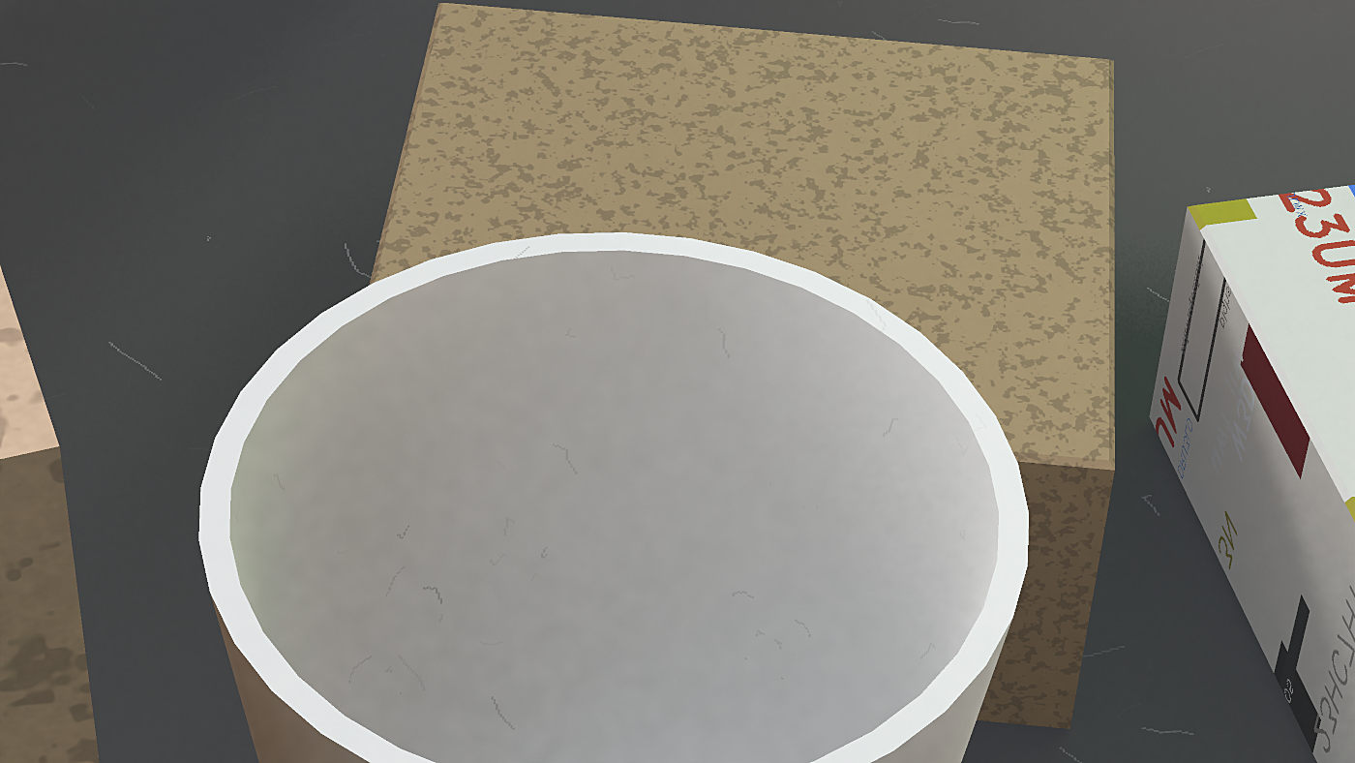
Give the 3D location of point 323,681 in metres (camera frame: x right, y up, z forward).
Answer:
(-0.039, -0.033, 0.368)

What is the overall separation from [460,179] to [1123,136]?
134 mm

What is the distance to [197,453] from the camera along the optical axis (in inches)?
18.52

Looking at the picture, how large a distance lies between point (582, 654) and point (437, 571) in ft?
0.08

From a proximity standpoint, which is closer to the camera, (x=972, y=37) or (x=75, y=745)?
(x=75, y=745)

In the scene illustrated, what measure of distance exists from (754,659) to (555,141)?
3.52 inches

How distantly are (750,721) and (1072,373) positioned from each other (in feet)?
0.20

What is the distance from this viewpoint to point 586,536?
0.39 metres

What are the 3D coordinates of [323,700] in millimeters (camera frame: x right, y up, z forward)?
(-33, -30, 314)

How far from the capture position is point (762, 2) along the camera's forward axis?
0.55 metres

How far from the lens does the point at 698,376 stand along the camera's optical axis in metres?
0.37

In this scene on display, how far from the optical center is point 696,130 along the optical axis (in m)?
0.45

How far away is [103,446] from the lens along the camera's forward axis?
1.544ft

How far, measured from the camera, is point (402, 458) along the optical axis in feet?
1.21

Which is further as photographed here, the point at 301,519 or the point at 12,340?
the point at 301,519

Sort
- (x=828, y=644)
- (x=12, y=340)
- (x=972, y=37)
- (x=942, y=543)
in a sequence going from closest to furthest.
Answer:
(x=12, y=340)
(x=942, y=543)
(x=828, y=644)
(x=972, y=37)

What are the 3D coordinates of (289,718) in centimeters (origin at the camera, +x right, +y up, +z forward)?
(-3.6, -3.2, 31.5)

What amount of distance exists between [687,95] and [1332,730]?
0.12 m

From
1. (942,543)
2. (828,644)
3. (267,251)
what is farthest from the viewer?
(267,251)

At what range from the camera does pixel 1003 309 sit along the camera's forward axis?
0.42 meters

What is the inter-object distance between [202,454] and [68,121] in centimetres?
7.9

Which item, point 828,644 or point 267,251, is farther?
point 267,251

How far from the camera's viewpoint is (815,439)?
1.207 feet
